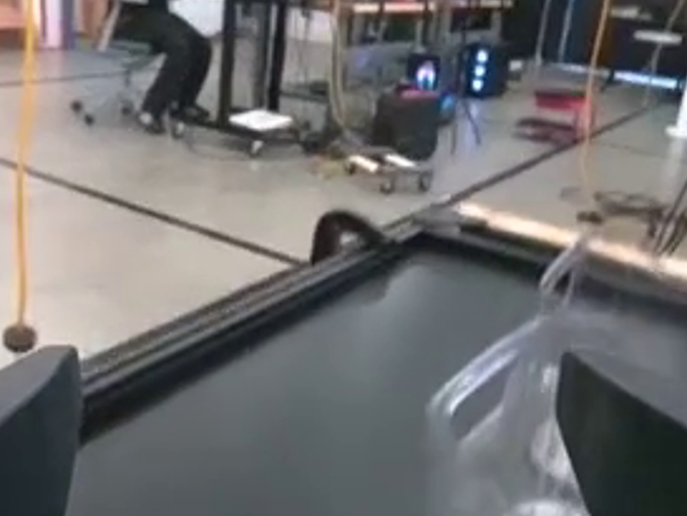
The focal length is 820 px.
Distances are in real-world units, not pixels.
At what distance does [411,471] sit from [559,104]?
13.069 ft

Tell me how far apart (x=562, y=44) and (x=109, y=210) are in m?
2.738

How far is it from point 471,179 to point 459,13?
116.3cm

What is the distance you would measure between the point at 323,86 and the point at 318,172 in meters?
0.529

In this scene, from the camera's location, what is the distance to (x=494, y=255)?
0.786 m

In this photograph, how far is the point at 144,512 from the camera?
39.5 centimetres

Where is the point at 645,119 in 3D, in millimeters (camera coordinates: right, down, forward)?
(1477, -687, 4200)

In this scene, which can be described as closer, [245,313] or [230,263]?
[245,313]

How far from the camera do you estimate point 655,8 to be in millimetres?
4308

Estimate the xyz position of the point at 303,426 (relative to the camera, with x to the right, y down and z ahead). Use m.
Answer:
(-0.025, 0.100, 0.483)

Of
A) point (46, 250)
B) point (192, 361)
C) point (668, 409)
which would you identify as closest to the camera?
point (668, 409)

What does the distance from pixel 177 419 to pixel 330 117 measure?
322.5 cm

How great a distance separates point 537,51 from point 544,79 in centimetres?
15.3

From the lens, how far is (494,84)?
164.46 inches

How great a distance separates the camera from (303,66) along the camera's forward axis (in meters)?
3.729

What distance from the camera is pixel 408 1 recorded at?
3.658 meters

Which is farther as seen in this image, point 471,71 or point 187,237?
point 471,71

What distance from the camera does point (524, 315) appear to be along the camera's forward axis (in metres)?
0.672

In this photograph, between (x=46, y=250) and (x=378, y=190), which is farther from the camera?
(x=378, y=190)

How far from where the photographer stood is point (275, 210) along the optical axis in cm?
289.5

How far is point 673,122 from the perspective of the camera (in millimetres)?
4265

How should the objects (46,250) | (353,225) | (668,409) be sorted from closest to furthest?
(668,409), (353,225), (46,250)

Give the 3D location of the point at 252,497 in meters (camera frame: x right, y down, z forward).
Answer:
(-0.048, 0.123, 0.417)
